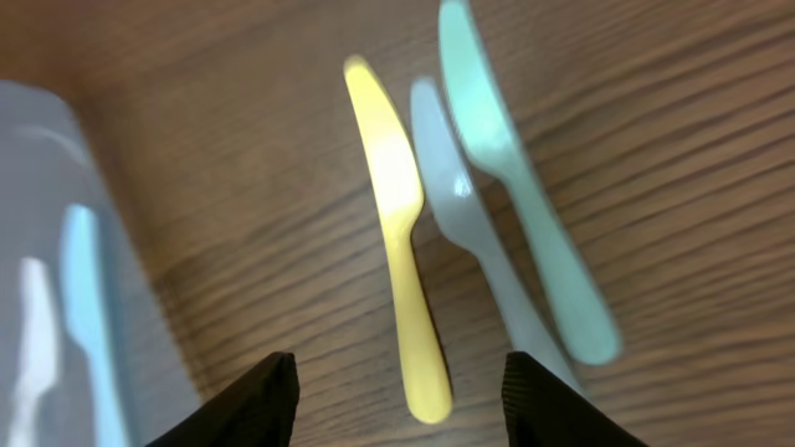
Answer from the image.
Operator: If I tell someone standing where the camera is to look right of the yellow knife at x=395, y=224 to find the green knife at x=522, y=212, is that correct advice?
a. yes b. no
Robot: a
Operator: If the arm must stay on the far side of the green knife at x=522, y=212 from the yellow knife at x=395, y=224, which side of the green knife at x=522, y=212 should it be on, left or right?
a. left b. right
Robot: b
